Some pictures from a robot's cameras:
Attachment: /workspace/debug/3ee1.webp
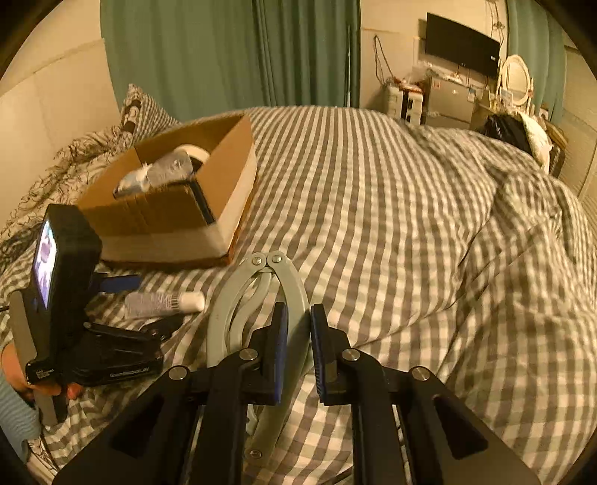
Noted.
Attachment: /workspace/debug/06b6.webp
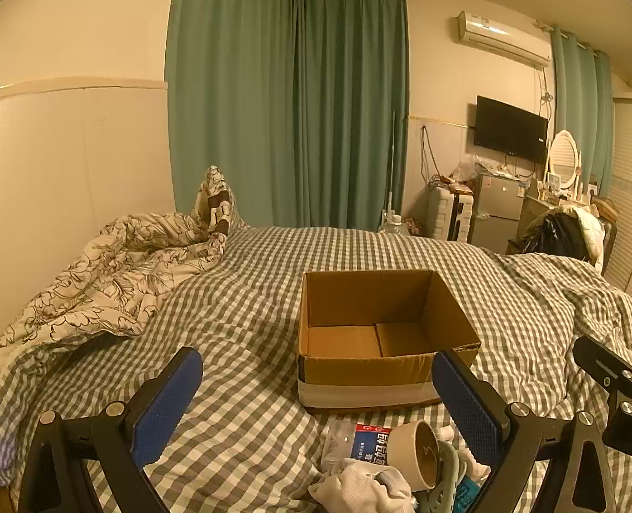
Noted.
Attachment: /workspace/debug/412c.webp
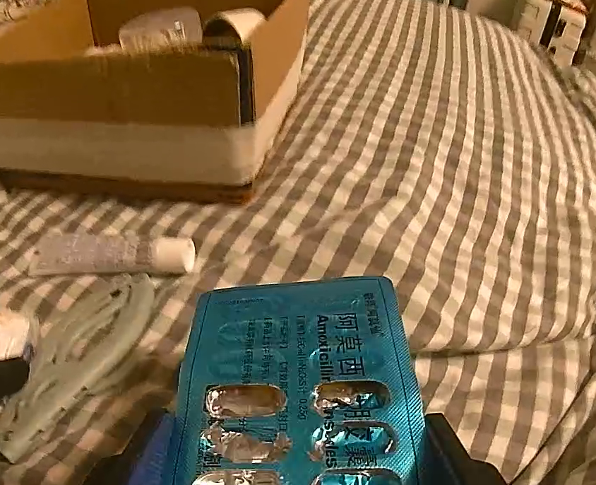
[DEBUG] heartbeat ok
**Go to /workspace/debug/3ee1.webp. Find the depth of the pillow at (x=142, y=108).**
48.4 centimetres

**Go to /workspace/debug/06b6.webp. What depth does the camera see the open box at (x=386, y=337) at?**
44.2 centimetres

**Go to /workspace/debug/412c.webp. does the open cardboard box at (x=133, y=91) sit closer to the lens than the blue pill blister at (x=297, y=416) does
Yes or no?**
no

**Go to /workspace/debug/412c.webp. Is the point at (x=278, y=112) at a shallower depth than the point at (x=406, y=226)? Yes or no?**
no

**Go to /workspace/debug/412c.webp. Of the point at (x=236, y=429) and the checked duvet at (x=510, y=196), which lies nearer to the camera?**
the point at (x=236, y=429)

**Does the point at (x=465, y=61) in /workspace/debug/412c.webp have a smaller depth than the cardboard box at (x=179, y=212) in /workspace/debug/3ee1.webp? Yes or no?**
no

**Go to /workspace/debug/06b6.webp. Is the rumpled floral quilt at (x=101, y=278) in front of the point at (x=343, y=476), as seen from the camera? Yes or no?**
no

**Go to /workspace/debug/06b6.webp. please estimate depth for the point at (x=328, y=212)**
247.5 centimetres

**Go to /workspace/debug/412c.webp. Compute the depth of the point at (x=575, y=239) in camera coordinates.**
28.1 centimetres

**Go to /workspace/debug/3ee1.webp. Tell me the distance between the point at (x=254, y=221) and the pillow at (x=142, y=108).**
62.0 centimetres

